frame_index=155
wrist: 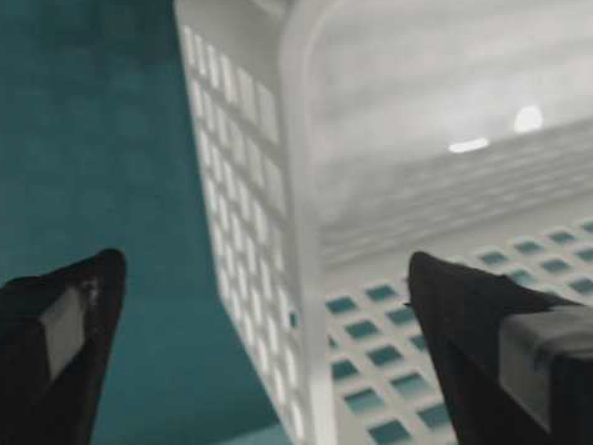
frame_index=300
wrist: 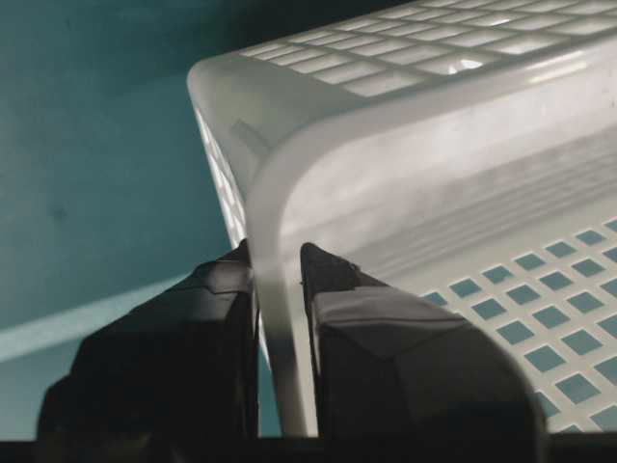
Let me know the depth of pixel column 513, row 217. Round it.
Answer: About 26 centimeters.
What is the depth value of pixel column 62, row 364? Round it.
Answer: Roughly 24 centimeters from the viewpoint.
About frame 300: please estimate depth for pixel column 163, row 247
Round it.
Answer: I'd estimate 23 centimeters.
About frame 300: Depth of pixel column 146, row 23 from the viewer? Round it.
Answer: Close to 19 centimeters.
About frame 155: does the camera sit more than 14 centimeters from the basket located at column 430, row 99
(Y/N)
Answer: Y
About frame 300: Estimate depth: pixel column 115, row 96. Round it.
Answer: Roughly 20 centimeters from the viewpoint.
